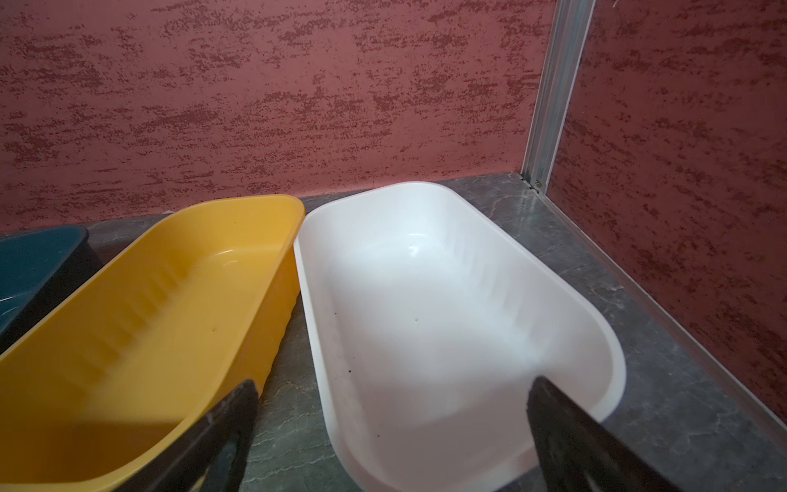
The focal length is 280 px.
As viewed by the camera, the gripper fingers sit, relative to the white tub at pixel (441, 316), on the left.
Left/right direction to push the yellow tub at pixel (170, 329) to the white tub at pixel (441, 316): right.
